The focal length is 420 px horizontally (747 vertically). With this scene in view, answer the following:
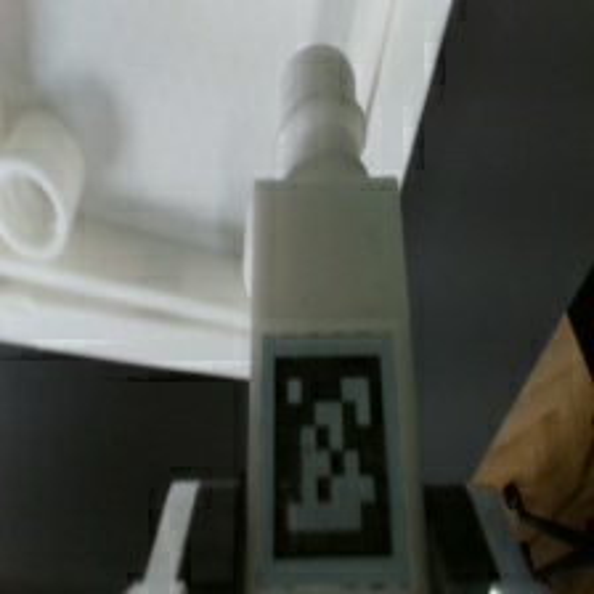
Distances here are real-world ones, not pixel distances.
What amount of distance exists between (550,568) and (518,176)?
2.278 m

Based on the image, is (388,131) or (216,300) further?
(216,300)

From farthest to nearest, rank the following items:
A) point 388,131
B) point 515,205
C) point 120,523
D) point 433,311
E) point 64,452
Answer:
point 120,523 > point 64,452 > point 433,311 > point 515,205 > point 388,131

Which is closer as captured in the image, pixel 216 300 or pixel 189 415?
pixel 216 300

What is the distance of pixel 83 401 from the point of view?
28.3 cm

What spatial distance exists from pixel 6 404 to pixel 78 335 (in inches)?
4.15

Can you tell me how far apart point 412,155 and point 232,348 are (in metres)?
0.112

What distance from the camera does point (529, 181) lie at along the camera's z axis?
9.14 inches

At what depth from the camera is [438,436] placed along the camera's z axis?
1.061ft

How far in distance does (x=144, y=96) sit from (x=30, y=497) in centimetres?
23.2

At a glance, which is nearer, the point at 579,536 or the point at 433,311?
the point at 433,311

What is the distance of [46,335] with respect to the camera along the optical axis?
218 mm

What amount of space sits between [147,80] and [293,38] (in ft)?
0.226

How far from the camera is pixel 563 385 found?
1666mm

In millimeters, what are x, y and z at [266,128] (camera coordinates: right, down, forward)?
(-17, -46, 209)

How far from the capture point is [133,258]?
21.9 cm

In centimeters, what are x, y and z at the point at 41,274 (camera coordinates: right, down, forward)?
(-12.8, -0.5, 20.7)

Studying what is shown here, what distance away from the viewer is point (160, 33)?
187 mm

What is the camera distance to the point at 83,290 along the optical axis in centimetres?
21.1

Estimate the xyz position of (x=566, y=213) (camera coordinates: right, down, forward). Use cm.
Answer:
(15.3, -2.6, 24.3)

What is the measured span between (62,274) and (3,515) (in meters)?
0.200

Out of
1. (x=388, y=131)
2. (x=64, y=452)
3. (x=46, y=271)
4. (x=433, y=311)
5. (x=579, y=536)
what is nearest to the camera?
(x=388, y=131)

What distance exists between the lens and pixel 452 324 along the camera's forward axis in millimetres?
275
